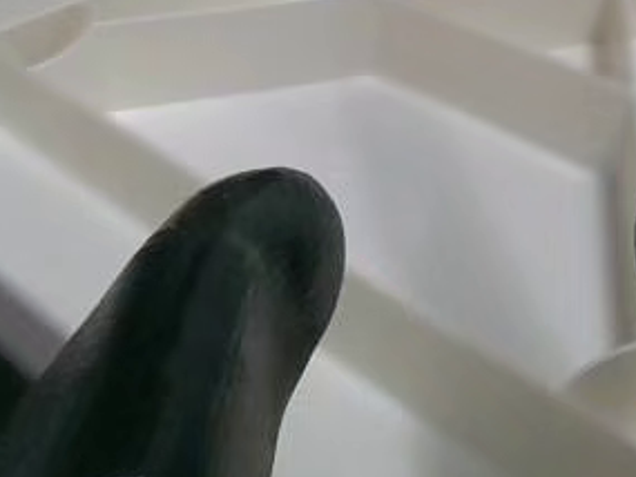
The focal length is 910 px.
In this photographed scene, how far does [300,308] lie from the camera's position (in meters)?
0.093

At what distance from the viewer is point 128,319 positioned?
70 millimetres

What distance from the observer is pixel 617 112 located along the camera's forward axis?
0.210 metres

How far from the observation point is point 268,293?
83 mm

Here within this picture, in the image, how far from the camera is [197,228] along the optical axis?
81 mm

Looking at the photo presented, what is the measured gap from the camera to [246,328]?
74 millimetres

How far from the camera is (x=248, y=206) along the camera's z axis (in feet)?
0.290
